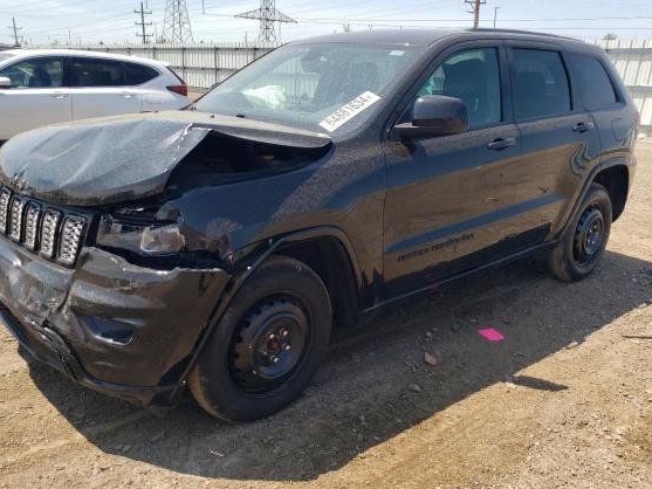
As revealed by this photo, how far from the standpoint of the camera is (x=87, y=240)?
99.9 inches

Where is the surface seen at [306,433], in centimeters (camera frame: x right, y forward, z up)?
(-10, 297, -93)

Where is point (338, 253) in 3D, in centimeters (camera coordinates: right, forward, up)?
(7, 311, -5)

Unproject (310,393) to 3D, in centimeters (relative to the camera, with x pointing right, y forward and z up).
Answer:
(-8, 331, -82)

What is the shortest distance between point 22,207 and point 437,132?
216 cm

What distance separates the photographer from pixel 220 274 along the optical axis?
251 cm

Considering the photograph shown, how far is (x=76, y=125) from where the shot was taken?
10.3 feet

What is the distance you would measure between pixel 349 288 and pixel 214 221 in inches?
38.8

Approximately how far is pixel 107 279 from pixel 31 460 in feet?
3.16

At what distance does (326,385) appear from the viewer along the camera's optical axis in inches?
134

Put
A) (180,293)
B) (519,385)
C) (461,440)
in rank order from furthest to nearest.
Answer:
(519,385) → (461,440) → (180,293)

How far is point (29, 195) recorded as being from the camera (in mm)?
2801

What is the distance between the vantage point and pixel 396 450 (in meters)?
2.90

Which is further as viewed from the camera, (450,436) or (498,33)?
(498,33)

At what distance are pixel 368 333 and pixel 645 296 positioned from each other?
2608 millimetres

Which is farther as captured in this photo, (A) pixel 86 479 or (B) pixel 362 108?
(B) pixel 362 108

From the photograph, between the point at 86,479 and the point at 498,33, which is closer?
the point at 86,479

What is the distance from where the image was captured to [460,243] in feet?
12.5

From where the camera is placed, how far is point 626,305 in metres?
4.88

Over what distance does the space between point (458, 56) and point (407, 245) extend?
1283 millimetres

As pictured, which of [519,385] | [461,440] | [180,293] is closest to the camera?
[180,293]

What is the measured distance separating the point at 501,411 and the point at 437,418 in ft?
1.26

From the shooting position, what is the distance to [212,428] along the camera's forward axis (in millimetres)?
2952
